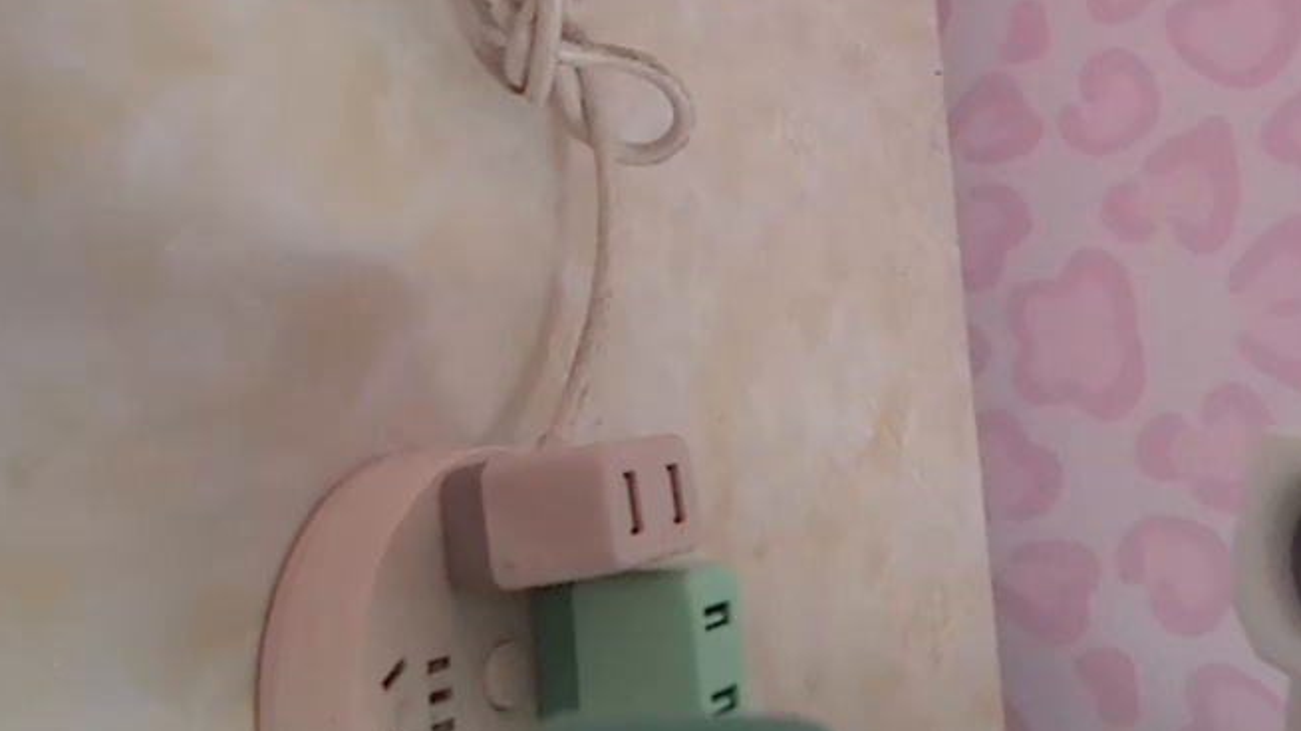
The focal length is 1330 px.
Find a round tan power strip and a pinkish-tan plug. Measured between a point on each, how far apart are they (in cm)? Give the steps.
Round tan power strip: pixel (396, 662), depth ≈ 28.2 cm
Pinkish-tan plug: pixel (569, 513), depth ≈ 28.3 cm
Offset in the image plane ≈ 4.6 cm
Depth offset = 28.3 − 28.2 = 0.1 cm
Straight-line distance = √(offset in the image plane² + depth offset²) = √(4.6² + 0.1²) = 4.6 cm
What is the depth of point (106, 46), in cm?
28.1
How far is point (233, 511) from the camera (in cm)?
28.8
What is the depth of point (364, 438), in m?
0.324
